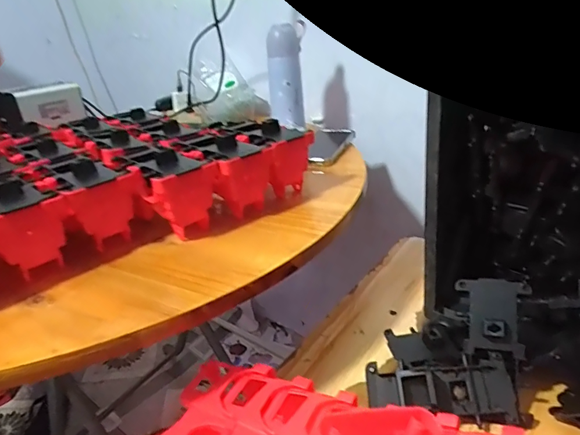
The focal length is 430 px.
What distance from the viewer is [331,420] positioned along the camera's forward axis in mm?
233

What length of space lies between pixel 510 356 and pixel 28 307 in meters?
0.497

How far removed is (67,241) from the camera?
0.477 meters

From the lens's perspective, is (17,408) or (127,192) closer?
(127,192)

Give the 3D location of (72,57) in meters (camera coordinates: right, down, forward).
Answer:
(-0.859, -0.633, 1.681)

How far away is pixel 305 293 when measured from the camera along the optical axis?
1.329 m

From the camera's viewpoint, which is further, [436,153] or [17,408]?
[17,408]

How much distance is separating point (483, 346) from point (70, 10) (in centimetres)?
185.2

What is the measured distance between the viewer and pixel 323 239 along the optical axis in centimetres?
50.5

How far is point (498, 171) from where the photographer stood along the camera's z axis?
51.8cm

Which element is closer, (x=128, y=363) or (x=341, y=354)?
(x=341, y=354)

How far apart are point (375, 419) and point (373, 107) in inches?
33.51

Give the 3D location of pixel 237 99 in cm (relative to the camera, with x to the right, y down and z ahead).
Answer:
(-13.0, -29.4, 105.7)

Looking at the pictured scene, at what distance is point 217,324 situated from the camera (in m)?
1.458

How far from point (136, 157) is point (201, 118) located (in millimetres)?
551

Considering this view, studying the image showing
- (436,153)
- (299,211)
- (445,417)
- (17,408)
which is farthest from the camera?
(17,408)

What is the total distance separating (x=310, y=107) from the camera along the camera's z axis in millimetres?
1033

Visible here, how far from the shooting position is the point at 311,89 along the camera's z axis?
101.6 centimetres

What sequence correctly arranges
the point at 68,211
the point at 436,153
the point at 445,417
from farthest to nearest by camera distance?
the point at 436,153 → the point at 68,211 → the point at 445,417

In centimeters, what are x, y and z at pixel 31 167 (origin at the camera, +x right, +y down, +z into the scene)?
(-33.5, -6.4, 55.2)

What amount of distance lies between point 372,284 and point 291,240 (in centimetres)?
25.6

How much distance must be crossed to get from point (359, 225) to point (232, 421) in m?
0.700

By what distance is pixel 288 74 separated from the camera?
84.3 centimetres
